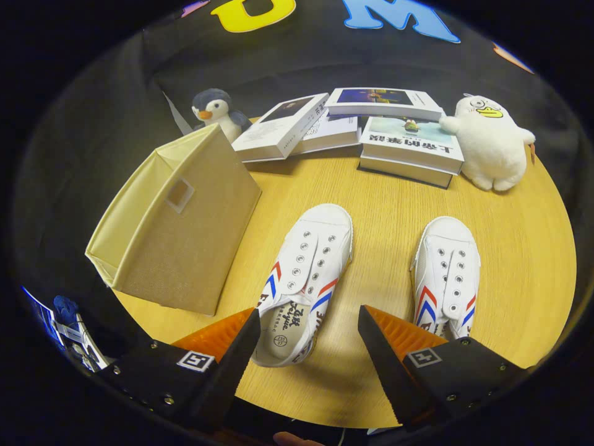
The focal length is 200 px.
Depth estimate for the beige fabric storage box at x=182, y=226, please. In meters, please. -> 0.213 m
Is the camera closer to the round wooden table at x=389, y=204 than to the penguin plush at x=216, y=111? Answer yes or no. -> Yes
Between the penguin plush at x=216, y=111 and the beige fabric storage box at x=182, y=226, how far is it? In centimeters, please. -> 35.8 cm
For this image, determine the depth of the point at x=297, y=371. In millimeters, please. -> 196 mm
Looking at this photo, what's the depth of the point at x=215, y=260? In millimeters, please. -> 277 mm
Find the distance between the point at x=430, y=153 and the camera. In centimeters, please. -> 23.7 cm
